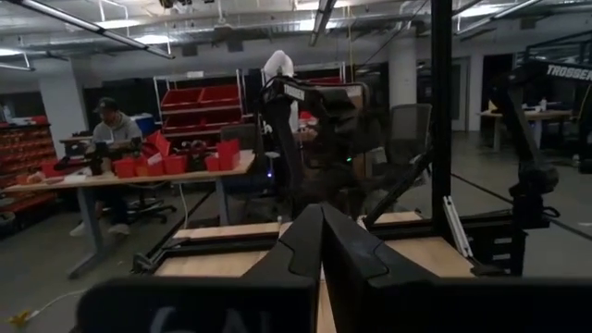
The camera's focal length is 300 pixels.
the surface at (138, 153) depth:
2.40 m
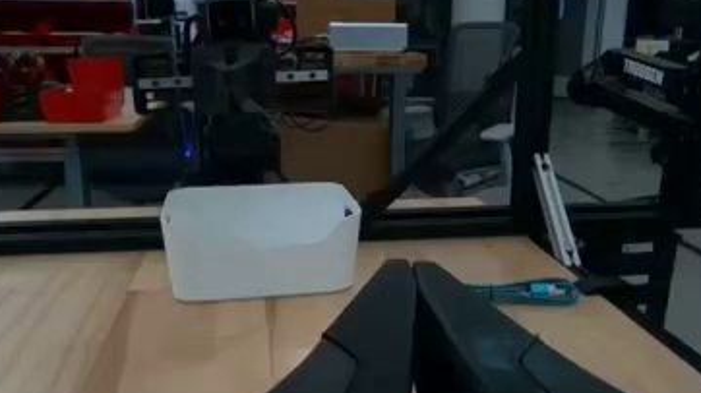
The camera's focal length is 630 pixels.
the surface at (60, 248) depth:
0.74 m
